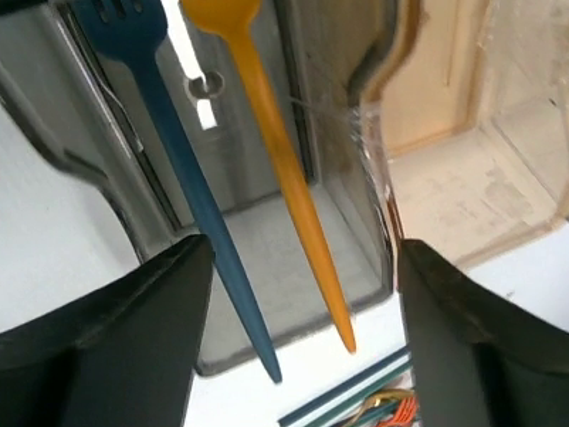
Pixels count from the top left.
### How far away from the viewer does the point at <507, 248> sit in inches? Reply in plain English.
The photo places the point at <507, 248> at a depth of 8.8 inches.

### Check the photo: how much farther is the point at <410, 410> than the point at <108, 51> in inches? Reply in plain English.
The offset in depth of the point at <410, 410> relative to the point at <108, 51> is 15.7 inches.

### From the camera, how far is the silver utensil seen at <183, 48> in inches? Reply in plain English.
The photo places the silver utensil seen at <183, 48> at a depth of 6.9 inches.

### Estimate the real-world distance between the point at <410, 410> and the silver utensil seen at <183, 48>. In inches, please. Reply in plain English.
The point at <410, 410> and the silver utensil seen at <183, 48> sit about 18.8 inches from each other.

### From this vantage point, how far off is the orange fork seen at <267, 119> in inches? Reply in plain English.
The camera depth at the orange fork seen at <267, 119> is 6.6 inches.

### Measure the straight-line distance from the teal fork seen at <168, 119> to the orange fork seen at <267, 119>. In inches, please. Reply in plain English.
Going straight from the teal fork seen at <168, 119> to the orange fork seen at <267, 119> covers 1.1 inches.

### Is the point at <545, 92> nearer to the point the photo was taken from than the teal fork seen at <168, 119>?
No

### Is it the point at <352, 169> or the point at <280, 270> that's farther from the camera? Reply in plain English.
Checking the point at <352, 169> against the point at <280, 270>, the farther from the camera turns out to be the point at <280, 270>.

